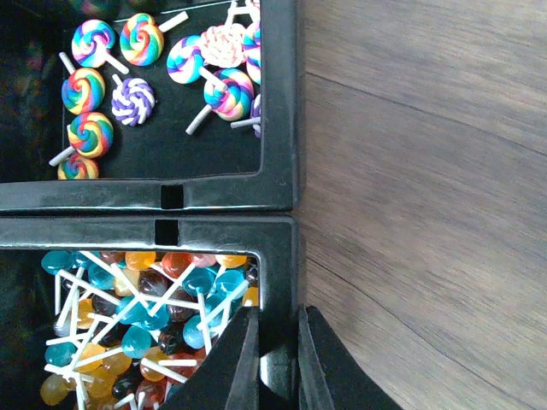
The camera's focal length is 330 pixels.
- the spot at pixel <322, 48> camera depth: 16.1 cm.
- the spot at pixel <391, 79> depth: 15.3 cm.
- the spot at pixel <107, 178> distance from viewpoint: 18.8 cm.
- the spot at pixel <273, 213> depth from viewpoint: 9.0 cm.
